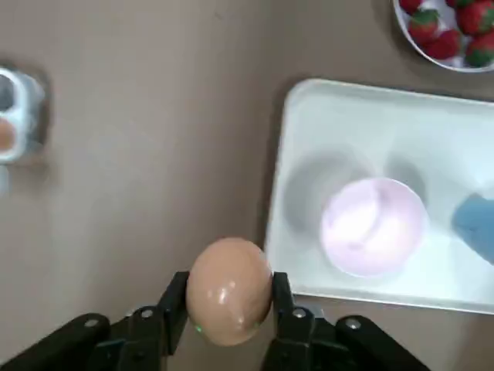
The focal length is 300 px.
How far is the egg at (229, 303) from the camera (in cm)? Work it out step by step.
True span ≈ 4.9 cm
Opposite edges: (229, 237), (229, 345)
Apparent span = 345 − 237 = 108 px
Depth = focal length × true span / apparent span = 300 × 4.9 / 108 = 13.6 cm
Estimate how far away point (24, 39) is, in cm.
33.3
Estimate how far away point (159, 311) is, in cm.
11.1
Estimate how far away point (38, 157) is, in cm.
36.2
